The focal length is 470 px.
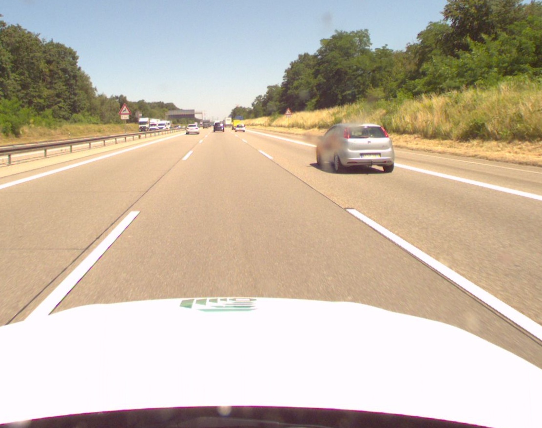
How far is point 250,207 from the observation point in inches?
339

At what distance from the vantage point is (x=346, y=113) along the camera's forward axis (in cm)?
4705

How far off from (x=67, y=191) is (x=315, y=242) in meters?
6.65

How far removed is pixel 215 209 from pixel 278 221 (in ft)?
4.56

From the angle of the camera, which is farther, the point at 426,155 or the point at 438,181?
the point at 426,155

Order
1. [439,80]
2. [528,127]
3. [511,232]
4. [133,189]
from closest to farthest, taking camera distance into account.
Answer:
[511,232] → [133,189] → [528,127] → [439,80]

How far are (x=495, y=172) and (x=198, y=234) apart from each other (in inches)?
415

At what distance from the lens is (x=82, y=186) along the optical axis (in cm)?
1126

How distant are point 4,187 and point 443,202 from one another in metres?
9.82

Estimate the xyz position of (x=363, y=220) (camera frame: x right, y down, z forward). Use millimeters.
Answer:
(1336, 53, 7537)

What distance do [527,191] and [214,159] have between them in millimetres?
11748

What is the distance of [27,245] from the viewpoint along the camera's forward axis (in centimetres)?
582

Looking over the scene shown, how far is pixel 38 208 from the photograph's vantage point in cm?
820

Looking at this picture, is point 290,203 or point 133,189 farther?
point 133,189

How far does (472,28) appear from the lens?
56.1 m

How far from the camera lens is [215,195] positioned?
9949 millimetres

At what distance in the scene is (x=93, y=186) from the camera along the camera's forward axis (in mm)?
11242

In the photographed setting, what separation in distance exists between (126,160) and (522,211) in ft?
49.5

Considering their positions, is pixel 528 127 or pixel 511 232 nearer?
pixel 511 232

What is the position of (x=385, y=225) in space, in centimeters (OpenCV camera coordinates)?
(157, 12, 714)

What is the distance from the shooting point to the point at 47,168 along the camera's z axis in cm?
1552

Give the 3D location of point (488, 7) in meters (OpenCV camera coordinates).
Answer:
(24.38, -23.19, 53.63)

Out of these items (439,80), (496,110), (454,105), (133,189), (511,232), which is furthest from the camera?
(439,80)
